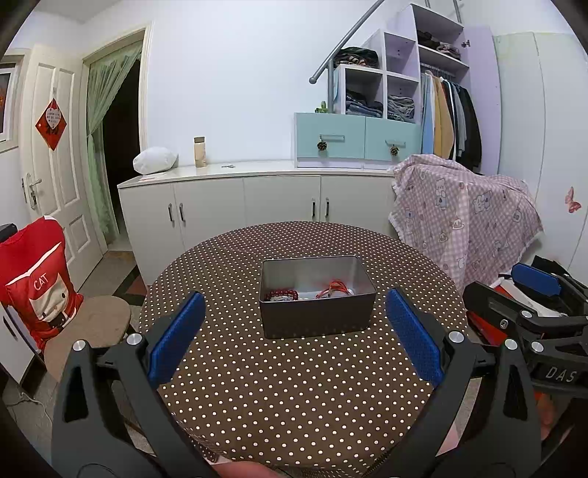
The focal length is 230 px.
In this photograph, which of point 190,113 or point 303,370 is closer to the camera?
point 303,370

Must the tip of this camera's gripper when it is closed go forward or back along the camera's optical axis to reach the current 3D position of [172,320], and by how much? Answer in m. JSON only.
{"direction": "back", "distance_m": 0.050}

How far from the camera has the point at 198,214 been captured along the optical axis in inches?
42.98

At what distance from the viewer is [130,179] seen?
109.2cm

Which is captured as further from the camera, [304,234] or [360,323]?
[304,234]

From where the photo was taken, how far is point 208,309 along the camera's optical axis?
0.309 m

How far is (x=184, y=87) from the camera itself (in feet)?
3.963

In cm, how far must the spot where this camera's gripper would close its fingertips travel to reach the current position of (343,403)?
16.3

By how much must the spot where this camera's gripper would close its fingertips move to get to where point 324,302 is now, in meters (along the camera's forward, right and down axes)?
(0.116, 0.033, 0.051)

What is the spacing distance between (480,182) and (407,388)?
0.931m

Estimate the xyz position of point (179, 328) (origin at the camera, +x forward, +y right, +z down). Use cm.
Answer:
(8.0, -4.9, 4.3)

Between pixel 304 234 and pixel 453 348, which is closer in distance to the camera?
pixel 453 348

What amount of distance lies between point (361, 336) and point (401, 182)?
1.009m

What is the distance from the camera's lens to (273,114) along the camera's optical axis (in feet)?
4.381

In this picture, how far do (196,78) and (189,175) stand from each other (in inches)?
30.74

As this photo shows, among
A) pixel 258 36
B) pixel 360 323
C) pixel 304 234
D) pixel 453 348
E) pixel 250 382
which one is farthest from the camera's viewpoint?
pixel 258 36

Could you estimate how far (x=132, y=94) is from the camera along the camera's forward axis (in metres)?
1.346

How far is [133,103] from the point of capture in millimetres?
1398

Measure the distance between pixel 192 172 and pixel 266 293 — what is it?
3.425 feet

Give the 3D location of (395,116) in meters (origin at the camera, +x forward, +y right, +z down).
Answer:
(1.101, 0.577, -0.634)

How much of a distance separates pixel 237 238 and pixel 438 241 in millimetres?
823

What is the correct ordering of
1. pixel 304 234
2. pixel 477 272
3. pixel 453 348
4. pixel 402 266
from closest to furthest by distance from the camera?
1. pixel 453 348
2. pixel 402 266
3. pixel 304 234
4. pixel 477 272

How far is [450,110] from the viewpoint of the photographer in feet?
3.221

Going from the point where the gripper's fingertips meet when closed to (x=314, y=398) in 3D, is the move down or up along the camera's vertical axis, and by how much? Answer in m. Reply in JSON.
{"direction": "down", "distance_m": 0.144}

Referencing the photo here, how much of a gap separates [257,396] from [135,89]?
2235mm

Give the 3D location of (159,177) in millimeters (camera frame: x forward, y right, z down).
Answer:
(1083, -760, -280)

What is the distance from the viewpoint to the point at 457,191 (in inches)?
27.92
